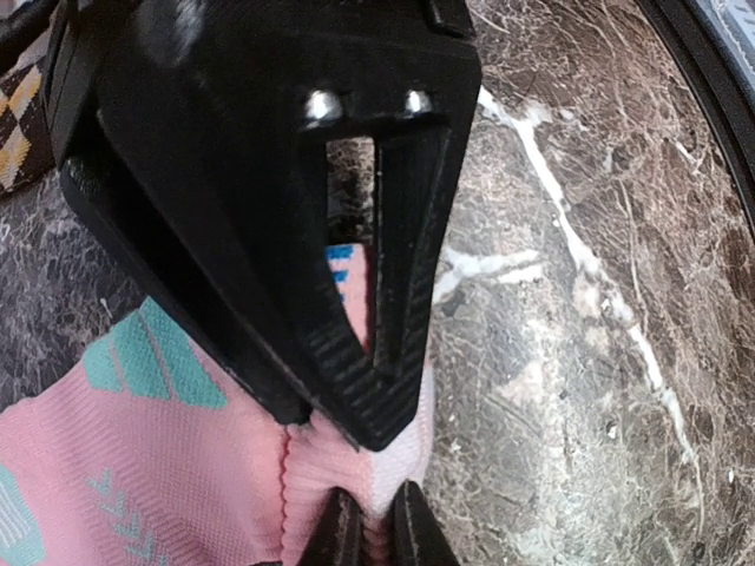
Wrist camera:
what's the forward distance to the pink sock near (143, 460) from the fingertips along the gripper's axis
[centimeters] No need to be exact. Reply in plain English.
Along where the gripper points, the separation between its tips and the pink sock near (143, 460) is 1 cm.
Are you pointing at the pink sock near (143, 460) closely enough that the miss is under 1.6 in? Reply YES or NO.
NO
